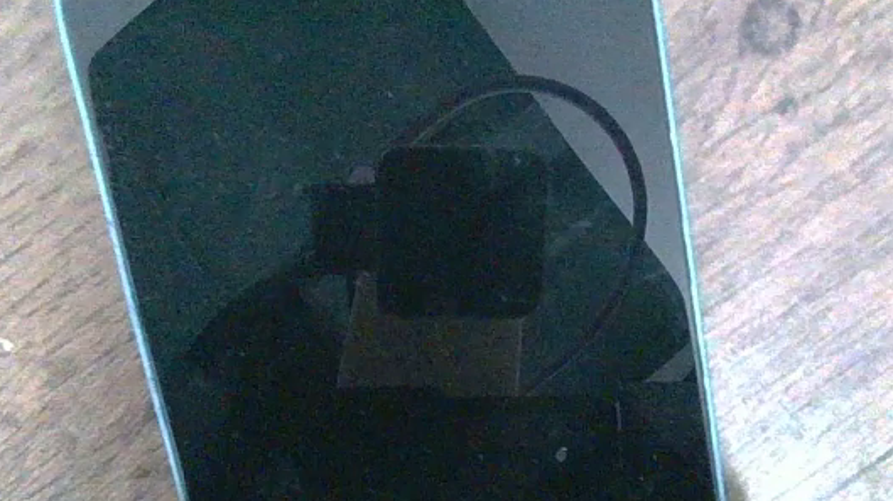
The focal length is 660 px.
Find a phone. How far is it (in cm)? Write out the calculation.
Location: (384, 156)
Edge pixels: (145, 365), (694, 289)
Size in the image = √((694 − 145)² + (365 − 289)²) = 554 px
Physical size ≈ 7.4 cm
Depth = focal length × physical size ÷ size in the image = 660 × 7.4 ÷ 554 = 8.8 cm
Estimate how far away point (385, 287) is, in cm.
8.6
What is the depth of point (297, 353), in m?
0.087
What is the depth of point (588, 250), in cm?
8.6
